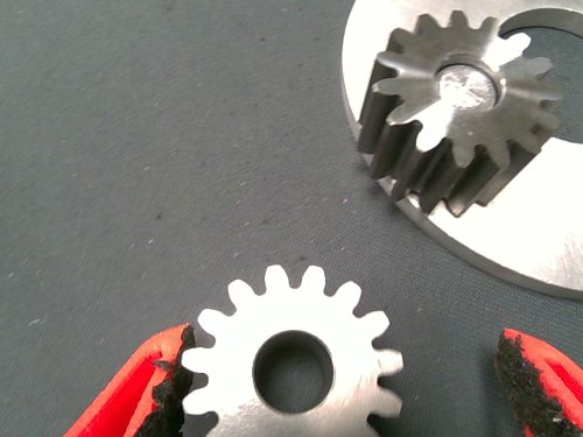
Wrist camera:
Seen from the camera, the point at (x=178, y=194) lies at a depth of 128 mm.
The camera sees the point at (x=344, y=51) at a depth of 140 mm.
From the viewpoint of this photo, the smaller gear at pixel (x=294, y=395) is 107 mm away.
The camera sees the point at (x=127, y=423) at a depth of 73 mm.
